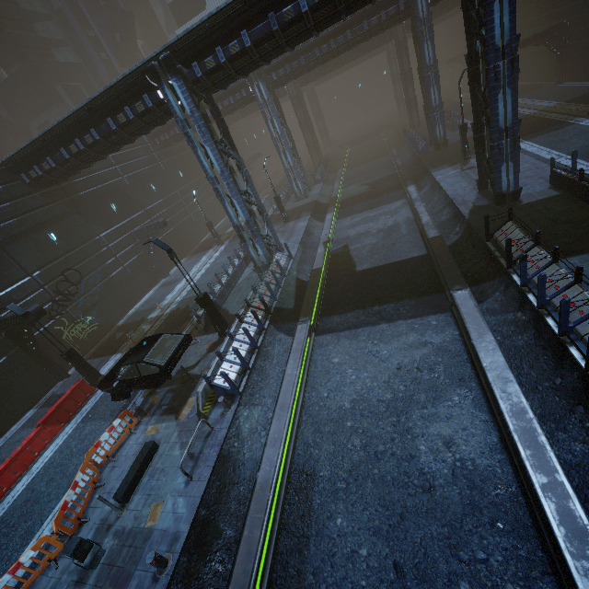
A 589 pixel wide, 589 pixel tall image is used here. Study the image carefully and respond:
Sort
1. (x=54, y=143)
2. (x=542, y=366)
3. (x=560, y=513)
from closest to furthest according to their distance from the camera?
(x=560, y=513) < (x=542, y=366) < (x=54, y=143)

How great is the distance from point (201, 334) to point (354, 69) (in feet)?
265

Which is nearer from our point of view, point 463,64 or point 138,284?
point 138,284

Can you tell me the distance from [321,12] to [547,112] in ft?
73.5

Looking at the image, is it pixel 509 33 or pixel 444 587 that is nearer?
pixel 444 587

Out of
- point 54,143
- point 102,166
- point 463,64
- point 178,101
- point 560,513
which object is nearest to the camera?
point 560,513

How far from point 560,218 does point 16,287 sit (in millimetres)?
28136

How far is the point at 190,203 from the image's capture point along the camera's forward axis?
34656 mm

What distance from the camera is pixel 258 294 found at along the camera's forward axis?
15789 mm

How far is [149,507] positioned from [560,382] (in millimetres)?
11934

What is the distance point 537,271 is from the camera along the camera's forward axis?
9.54 m

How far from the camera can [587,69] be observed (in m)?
25.7

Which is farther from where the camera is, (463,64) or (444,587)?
(463,64)

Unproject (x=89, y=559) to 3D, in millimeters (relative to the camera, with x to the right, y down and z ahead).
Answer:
(-5666, 7321, 8148)

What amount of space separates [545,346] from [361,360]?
5.65m

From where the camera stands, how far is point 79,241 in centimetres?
2181

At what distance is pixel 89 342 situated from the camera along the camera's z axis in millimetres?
20875

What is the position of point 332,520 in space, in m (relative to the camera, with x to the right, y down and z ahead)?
(0.98, 5.82, 7.58)

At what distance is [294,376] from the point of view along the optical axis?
1125 cm

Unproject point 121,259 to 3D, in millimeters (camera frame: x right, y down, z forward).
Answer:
(-14386, -2862, 24422)

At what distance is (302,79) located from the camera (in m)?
37.6

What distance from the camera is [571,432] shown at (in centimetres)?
689

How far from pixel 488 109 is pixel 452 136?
16.4 m
